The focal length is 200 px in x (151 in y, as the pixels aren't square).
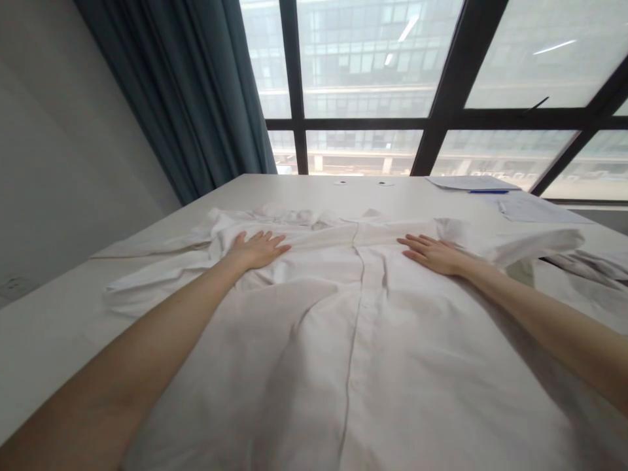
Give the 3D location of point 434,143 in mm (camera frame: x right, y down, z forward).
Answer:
(708, -712, 1158)

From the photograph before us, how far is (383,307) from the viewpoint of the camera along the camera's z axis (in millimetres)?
292

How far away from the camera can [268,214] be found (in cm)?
60.1

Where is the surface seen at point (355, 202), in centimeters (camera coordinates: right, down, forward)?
(13.5, -14.0, 65.5)

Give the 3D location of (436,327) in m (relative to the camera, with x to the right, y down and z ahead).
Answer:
(0.164, 0.163, 0.265)

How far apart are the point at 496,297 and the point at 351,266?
8.51 inches

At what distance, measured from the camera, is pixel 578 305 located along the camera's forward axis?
0.283m

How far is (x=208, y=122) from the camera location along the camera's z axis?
110.7cm

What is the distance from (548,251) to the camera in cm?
33.0

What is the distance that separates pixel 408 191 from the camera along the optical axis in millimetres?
763

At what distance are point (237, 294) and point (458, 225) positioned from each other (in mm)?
492

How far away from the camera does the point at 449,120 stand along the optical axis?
1.089 metres

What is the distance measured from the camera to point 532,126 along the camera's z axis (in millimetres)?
1126

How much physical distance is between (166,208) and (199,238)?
120.7cm

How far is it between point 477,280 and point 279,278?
31.5 cm

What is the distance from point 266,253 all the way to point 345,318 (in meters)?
0.205

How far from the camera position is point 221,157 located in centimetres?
125.8
